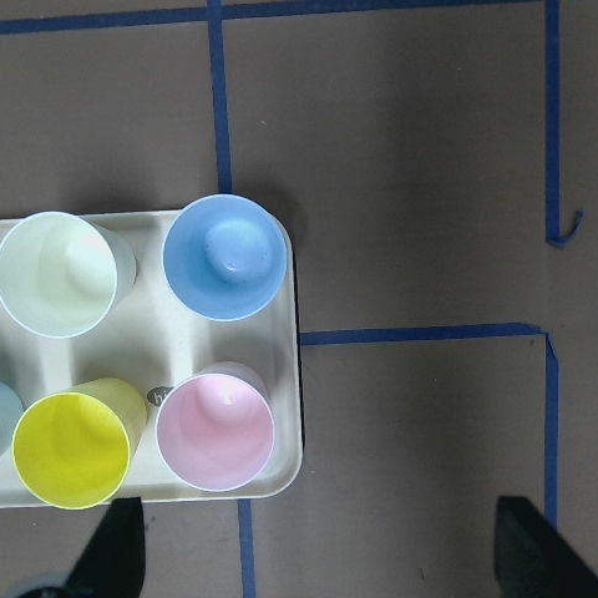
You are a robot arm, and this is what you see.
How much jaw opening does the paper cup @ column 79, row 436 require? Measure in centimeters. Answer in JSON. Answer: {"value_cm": 8.2}
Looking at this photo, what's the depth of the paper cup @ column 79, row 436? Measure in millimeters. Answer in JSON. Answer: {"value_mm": 426}
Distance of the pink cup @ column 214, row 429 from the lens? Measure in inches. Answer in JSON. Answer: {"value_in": 17.3}
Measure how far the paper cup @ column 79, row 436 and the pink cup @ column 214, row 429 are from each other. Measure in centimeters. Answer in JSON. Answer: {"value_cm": 10.0}
